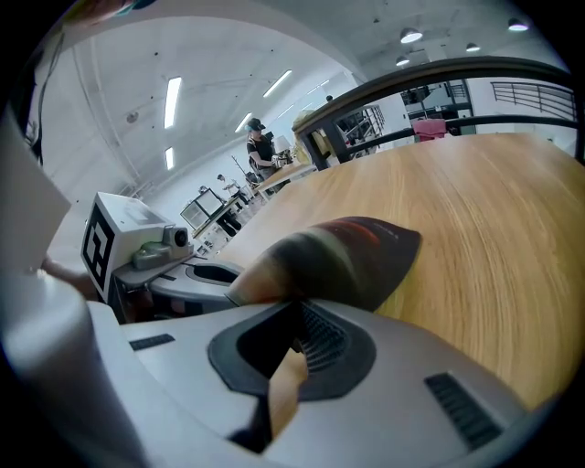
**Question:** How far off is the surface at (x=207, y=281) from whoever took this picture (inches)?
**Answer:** ~3.8 inches

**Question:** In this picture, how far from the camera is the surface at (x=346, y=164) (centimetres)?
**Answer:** ~50.1 centimetres

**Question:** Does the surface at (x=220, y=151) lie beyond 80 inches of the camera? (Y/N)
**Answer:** Y

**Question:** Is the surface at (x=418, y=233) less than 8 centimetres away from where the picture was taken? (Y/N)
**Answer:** N

